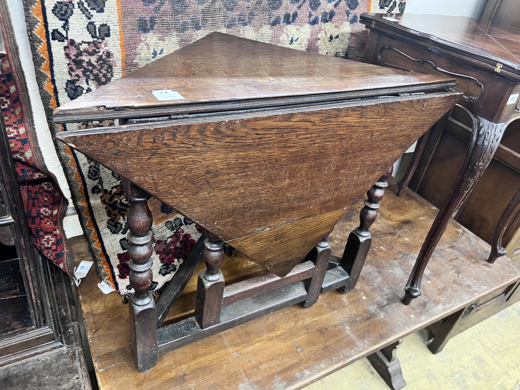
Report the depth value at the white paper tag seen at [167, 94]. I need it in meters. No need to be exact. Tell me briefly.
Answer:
Looks like 1.0 m.
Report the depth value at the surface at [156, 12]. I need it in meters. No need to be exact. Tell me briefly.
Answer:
Looks like 1.3 m.
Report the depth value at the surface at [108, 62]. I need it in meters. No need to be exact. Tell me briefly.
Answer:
Looks like 1.3 m.
